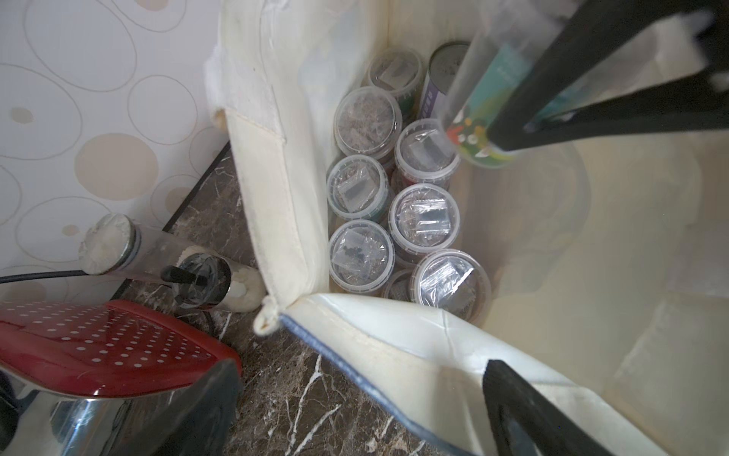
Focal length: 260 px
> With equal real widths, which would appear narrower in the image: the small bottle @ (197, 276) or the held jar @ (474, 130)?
the small bottle
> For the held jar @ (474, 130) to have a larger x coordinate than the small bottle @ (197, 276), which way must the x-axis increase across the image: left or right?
right
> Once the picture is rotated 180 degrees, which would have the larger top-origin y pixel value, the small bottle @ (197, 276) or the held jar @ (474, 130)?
the held jar
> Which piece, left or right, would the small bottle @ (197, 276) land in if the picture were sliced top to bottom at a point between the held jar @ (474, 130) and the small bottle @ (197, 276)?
left
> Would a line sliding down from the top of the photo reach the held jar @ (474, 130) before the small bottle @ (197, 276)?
yes
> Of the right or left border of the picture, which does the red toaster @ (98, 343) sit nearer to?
left
